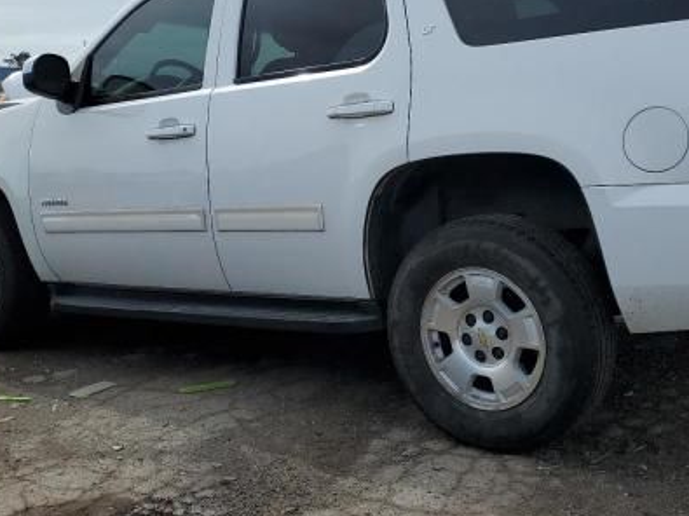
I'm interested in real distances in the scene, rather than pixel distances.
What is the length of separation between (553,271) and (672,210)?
44 cm

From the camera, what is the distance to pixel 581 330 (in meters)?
2.93

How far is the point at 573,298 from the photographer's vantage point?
2943 mm

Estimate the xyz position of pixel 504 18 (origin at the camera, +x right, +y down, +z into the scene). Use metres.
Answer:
(0.55, -0.83, 3.11)

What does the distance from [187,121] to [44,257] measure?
50.6 inches

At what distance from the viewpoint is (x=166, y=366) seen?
4747 mm

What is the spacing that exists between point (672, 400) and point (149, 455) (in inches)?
80.7

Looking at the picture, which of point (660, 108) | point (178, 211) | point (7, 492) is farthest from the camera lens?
point (178, 211)

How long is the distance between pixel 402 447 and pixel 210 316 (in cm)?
112

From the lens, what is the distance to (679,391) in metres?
3.74

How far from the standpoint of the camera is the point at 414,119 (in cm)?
324

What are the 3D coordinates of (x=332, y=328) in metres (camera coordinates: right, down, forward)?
(-0.04, 0.27, 3.59)

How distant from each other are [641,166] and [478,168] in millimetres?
733

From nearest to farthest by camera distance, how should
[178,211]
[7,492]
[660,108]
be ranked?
[660,108] < [7,492] < [178,211]

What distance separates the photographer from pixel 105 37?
455cm

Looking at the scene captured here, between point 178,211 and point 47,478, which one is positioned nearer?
point 47,478

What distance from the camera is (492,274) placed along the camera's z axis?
3095mm

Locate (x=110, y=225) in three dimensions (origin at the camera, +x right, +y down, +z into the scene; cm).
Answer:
(-108, -15, 436)

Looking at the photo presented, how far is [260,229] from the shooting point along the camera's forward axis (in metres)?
3.75

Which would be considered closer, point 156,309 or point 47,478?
point 47,478

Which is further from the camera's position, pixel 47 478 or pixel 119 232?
pixel 119 232

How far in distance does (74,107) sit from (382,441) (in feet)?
7.49

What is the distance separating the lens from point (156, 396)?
425 cm
